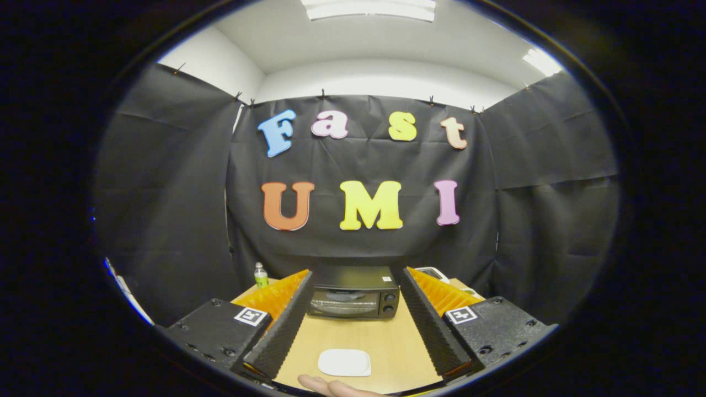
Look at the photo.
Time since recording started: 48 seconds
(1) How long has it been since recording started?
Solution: It has been 48 seconds since recording started.
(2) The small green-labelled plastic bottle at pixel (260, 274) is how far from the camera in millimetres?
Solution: Around 654 millimetres.
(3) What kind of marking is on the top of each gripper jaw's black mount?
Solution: Each one has a square black-and-white fiducial marker on it.
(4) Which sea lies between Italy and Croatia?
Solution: The Adriatic Sea
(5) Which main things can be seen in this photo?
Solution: Colourful letters, black curtains, a toaster oven, a bottle, a white object, a table and part of a hand
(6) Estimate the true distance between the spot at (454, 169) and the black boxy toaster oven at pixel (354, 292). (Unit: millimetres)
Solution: Around 1018 millimetres.
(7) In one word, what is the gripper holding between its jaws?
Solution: Nothing
